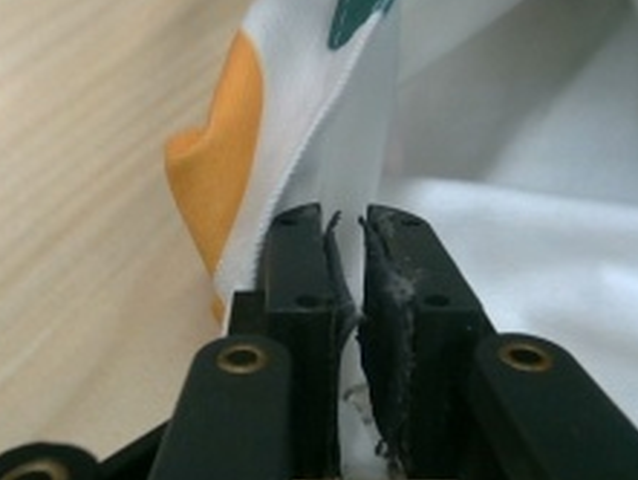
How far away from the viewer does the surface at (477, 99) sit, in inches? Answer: 7.1 inches
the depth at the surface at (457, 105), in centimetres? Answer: 17.9 centimetres
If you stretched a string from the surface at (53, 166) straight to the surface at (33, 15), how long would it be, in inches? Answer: 2.7 inches
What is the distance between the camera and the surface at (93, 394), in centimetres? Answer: 14.8 centimetres
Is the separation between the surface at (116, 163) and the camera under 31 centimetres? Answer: yes
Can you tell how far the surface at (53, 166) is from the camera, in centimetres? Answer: 18.0 centimetres
